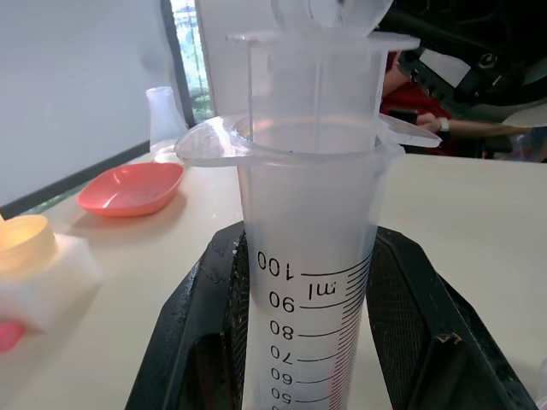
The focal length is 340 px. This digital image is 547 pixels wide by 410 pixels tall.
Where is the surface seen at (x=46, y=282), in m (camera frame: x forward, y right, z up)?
(0.292, -0.198, -0.066)

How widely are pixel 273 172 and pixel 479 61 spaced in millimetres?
65

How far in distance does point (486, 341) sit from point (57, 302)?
0.343 m

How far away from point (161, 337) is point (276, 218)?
1.27 inches

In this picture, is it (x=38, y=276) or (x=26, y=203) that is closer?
(x=38, y=276)

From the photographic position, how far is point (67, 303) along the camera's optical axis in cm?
31.4

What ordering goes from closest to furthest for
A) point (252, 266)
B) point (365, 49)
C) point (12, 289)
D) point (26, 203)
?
1. point (365, 49)
2. point (252, 266)
3. point (12, 289)
4. point (26, 203)

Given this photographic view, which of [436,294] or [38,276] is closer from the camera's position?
[436,294]

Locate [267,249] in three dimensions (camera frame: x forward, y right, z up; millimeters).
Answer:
(77, -1, -10)

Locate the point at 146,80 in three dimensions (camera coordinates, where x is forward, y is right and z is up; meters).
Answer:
(0.841, -0.318, 0.318)

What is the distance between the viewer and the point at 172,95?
1.955ft

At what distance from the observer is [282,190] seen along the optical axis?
70mm

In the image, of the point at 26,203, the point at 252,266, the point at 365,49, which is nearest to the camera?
the point at 365,49

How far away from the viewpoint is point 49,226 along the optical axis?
1.015 ft

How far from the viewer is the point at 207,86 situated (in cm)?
102.8

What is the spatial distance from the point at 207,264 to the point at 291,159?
2.9cm

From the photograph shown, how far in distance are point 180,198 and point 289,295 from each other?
46.7cm

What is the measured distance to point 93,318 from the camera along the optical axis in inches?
12.61

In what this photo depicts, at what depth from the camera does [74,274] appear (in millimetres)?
315

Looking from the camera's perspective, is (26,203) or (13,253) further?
(26,203)

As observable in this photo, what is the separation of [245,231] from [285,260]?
14mm

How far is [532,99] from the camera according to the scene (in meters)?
0.098

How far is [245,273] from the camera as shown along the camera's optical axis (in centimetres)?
8.3
